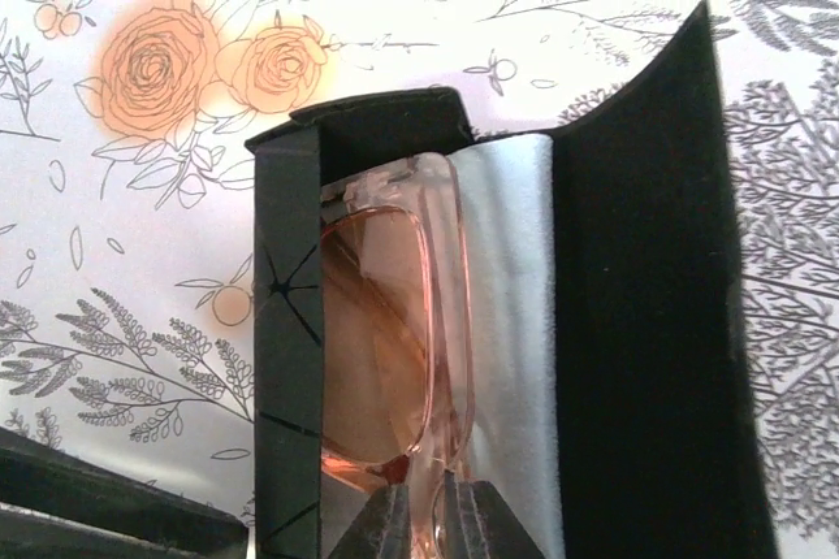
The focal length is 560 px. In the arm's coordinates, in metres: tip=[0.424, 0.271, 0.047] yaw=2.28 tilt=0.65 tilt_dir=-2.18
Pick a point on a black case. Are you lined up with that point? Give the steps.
Black case: at (653, 325)
Going straight down, the gripper lands at: (453, 503)
Error right in the image ≈ 0.042 m
Error up in the image ≈ 0.035 m
Image right, in the arm's axes = (cos(yaw), sin(yaw)) = (cos(2.28), sin(2.28)) = (-0.651, 0.759)
Image up, in the arm's axes = (-sin(yaw), cos(yaw)) = (-0.759, -0.651)
Move = error right × image right + error up × image up = 0.042 × (-0.651, 0.759) + 0.035 × (-0.759, -0.651) = (-0.054, 0.009) m
New position = tip + move = (0.424, 0.271) + (-0.054, 0.009) = (0.370, 0.280) m
Distance to move = √((-0.054)² + 0.009²) = 0.055 m
Lined up (within 0.02 m)? 0.055 ≥ 0.02, so no
